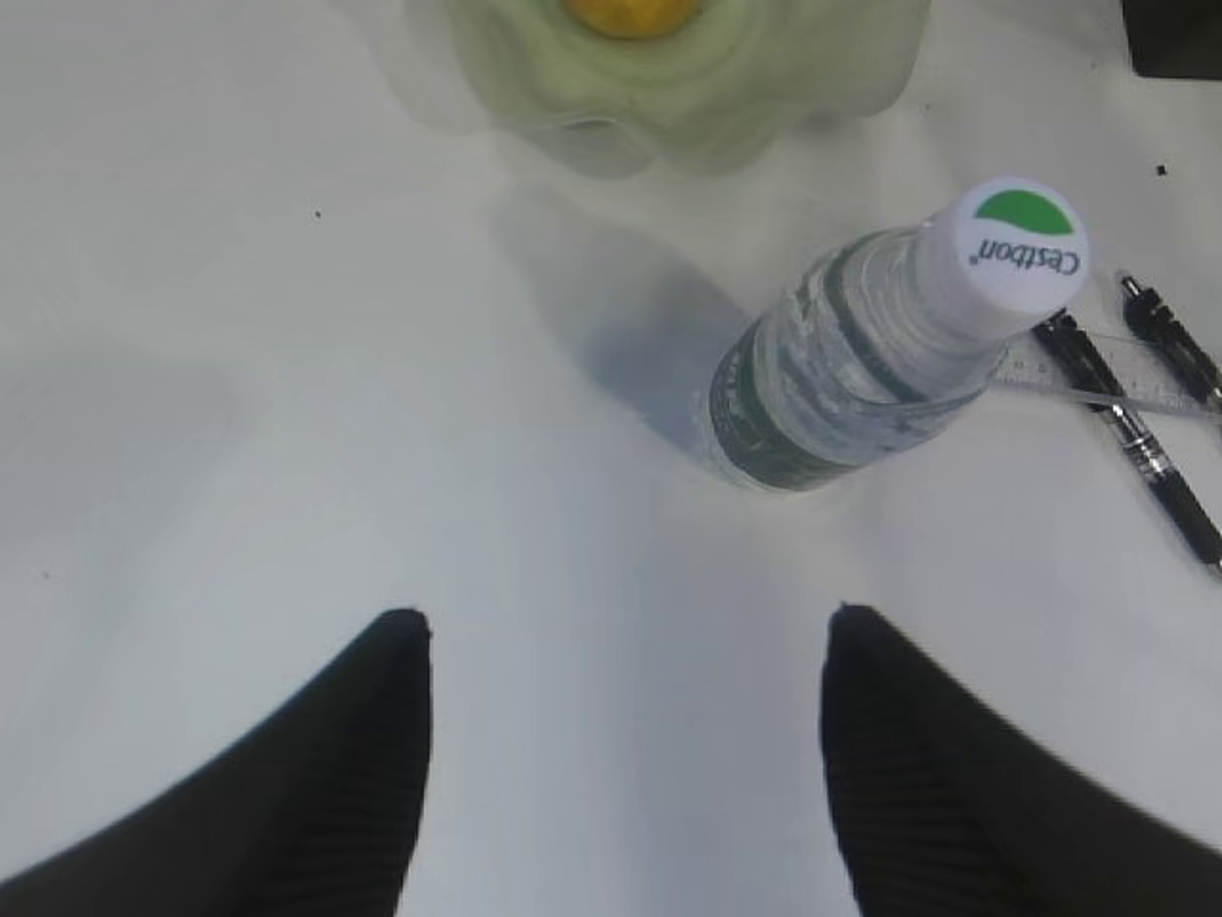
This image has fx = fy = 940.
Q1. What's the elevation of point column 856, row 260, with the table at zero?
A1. around 135 millimetres

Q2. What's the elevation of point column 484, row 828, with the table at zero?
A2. around 0 millimetres

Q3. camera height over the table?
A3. around 346 millimetres

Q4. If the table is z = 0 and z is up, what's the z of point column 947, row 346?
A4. around 151 millimetres

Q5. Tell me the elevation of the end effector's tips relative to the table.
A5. around 223 millimetres

